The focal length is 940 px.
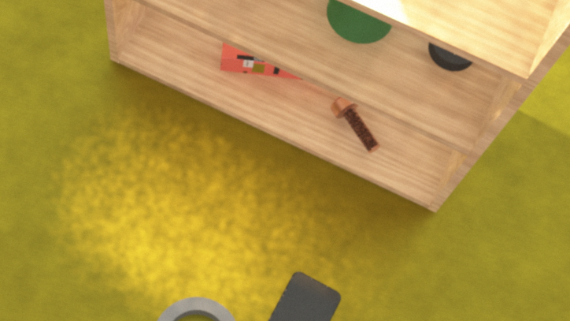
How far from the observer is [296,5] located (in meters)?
1.168

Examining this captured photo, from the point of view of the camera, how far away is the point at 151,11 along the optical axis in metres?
1.357

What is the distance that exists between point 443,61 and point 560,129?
12.55 inches

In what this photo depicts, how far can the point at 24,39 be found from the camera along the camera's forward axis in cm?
133.0

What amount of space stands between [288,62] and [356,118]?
197mm

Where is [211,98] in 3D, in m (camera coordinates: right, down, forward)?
(-0.103, -0.086, 1.315)

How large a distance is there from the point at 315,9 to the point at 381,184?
0.274m

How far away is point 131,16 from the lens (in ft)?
4.237

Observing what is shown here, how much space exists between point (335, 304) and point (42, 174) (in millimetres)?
426

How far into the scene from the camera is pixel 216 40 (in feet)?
4.431

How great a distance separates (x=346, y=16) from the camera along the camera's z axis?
3.664ft

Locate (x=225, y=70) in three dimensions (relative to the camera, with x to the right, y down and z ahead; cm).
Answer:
(-8.4, -12.7, 133.2)

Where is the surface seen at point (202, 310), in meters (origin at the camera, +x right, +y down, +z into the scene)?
(-0.104, 0.189, 1.189)

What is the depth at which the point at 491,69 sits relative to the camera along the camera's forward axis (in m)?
0.957

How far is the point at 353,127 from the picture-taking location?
4.261 feet

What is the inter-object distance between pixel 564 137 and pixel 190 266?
0.573 meters

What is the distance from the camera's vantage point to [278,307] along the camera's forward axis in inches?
47.92
